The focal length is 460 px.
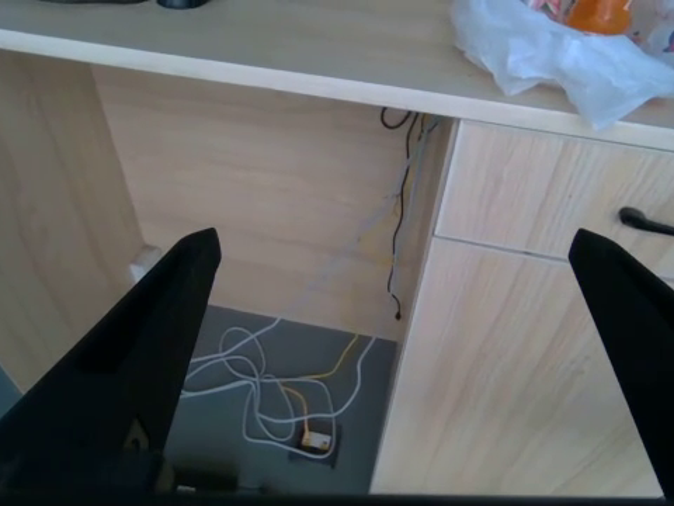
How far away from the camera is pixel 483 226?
0.471 meters

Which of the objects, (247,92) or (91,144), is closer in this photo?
(247,92)

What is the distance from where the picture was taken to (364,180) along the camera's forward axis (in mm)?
1048

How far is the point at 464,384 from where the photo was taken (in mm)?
653

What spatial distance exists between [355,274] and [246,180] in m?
0.368

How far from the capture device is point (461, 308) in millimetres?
557

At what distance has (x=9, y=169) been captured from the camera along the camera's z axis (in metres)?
0.896

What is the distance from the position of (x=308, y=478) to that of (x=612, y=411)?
75.4 cm

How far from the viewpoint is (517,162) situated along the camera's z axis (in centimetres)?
41.8

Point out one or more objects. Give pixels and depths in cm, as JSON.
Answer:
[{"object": "floor", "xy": [273, 401], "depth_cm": 126.1}]

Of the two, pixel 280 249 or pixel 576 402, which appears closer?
pixel 576 402

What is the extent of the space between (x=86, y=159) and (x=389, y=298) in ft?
2.612

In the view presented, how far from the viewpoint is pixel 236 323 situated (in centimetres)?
142.4

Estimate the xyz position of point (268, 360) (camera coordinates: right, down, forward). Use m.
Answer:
(-0.189, 0.305, 1.340)

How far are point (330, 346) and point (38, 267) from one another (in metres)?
0.738

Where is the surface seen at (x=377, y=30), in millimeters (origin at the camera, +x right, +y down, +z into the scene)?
(46, -246, 520)

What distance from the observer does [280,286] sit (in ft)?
4.425

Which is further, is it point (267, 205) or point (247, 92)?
point (267, 205)
